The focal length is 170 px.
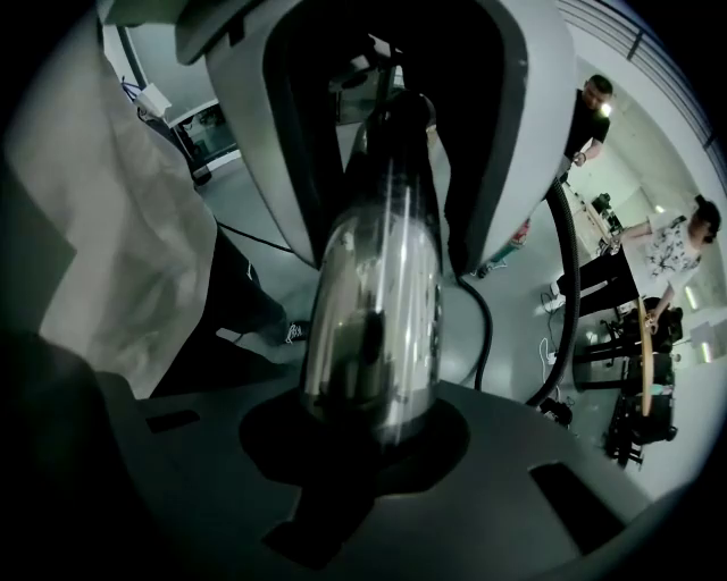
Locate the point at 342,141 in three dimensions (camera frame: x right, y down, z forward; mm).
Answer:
(-186, -1657, 1636)

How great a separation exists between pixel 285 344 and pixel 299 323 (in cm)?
13.6

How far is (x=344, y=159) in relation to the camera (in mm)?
1486

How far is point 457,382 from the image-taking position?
0.84m

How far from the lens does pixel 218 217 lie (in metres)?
1.12

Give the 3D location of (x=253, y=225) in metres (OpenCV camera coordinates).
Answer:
(-0.770, -0.442, 1.118)

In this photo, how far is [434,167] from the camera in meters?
1.65

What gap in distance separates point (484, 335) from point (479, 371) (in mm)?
237

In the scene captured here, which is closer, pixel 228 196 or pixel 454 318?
pixel 454 318

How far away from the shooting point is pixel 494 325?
987 millimetres

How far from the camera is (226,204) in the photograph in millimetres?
1173

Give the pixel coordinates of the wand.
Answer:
(375, 306)

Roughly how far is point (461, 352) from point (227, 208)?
2018 mm

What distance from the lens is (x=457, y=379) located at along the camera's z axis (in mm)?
843

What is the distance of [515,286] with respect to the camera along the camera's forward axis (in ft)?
3.68

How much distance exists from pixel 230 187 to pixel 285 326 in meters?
1.44
